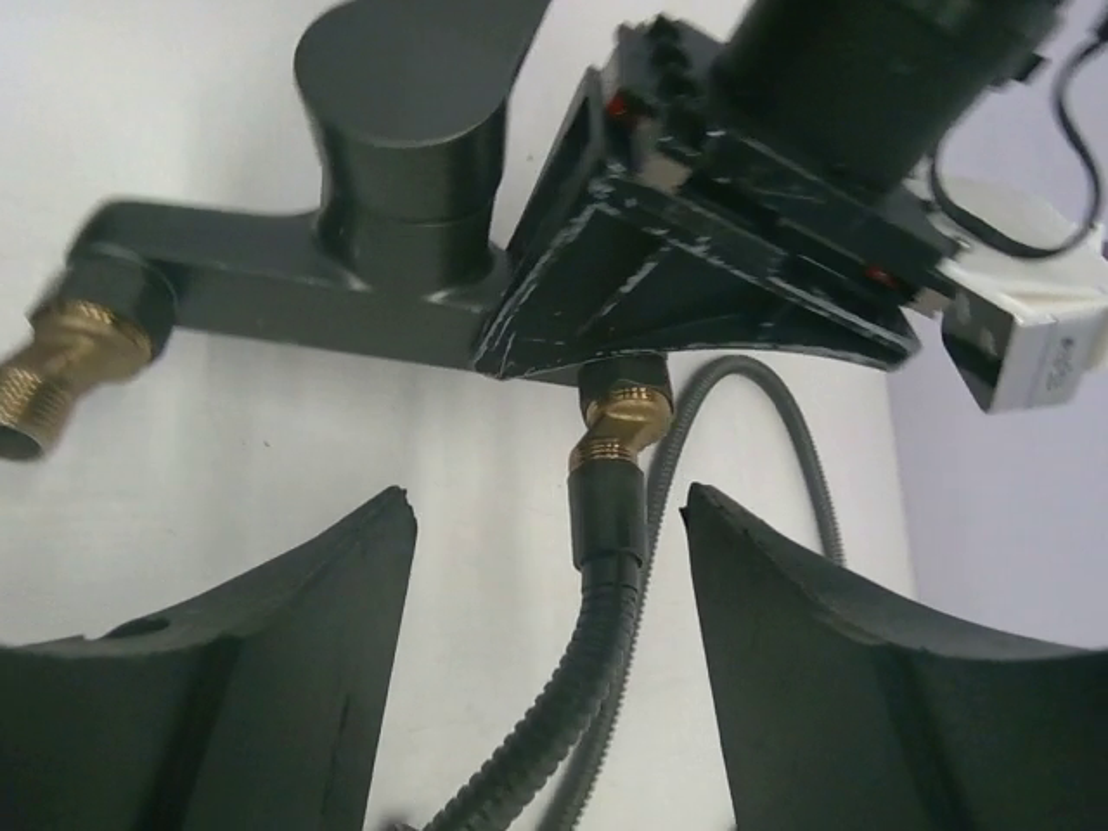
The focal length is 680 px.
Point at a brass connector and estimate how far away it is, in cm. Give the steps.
Pixel: (629, 419)
Edge pixels: (614, 390), (624, 459)
Size in the image = √((624 - 614)² + (459 - 390)²) = 70 px
Physical size ≈ 2.1 cm
Depth = focal length · physical size / size in the image = 680 · 2.1 / 70 = 20.4 cm
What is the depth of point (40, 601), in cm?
20.8
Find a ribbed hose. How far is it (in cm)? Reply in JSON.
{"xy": [586, 762], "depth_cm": 32.6}
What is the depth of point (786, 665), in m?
0.09
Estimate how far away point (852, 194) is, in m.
0.15
